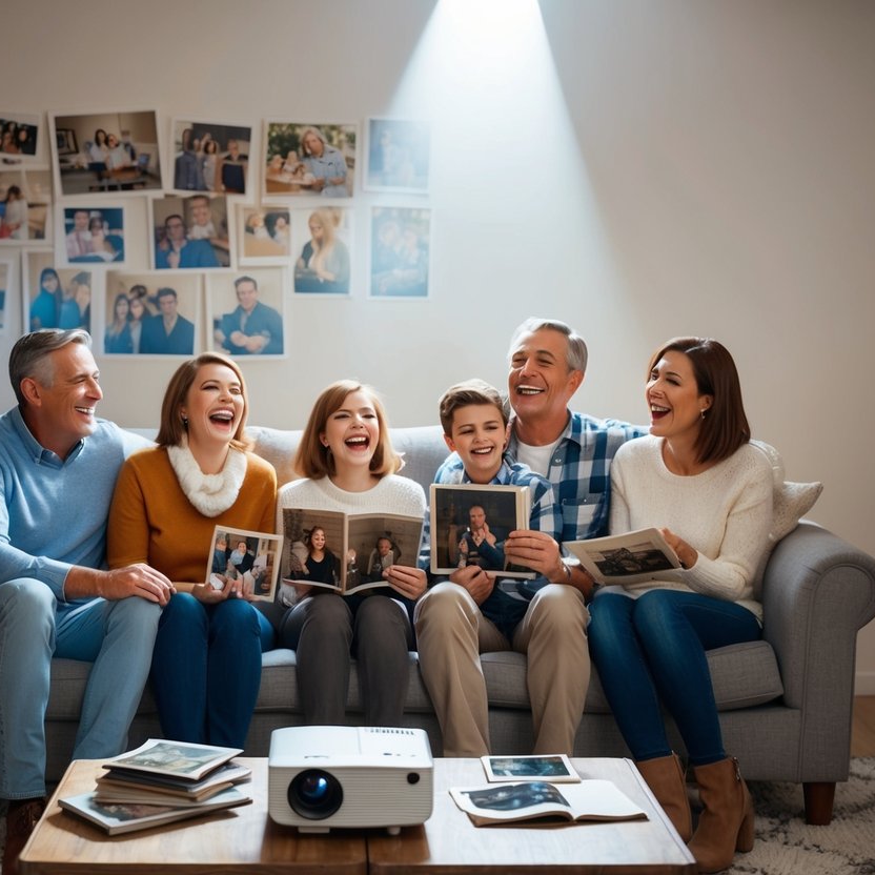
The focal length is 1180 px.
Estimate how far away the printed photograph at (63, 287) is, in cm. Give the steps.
Edge pixels: (51, 253), (51, 328)
Physical size ≈ 23.5 cm
Size in the image = 328 - 253 = 75 px
Distance from the camera = focal length × physical size / size in the image = 1180 × 23.5 / 75 = 369.7 cm
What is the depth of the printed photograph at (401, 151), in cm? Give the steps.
Edge pixels: (396, 119), (396, 192)
Physical size ≈ 23.2 cm
Size in the image = 192 - 119 = 73 px
Distance from the camera = focal length × physical size / size in the image = 1180 × 23.2 / 73 = 375.0 cm
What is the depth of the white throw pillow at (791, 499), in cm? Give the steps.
Edge pixels: (753, 438), (774, 546)
Physical size ≈ 26.9 cm
Size in the image = √((774 - 753)² + (546 - 438)²) = 110 px
Distance from the camera = focal length × physical size / size in the image = 1180 × 26.9 / 110 = 288.6 cm
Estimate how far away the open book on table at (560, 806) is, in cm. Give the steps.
Edge pixels: (456, 805), (631, 800)
Physical size ≈ 27.2 cm
Size in the image = √((631 - 456)² + (805 - 800)²) = 175 px
Distance from the camera = focal length × physical size / size in the image = 1180 × 27.2 / 175 = 183.4 cm
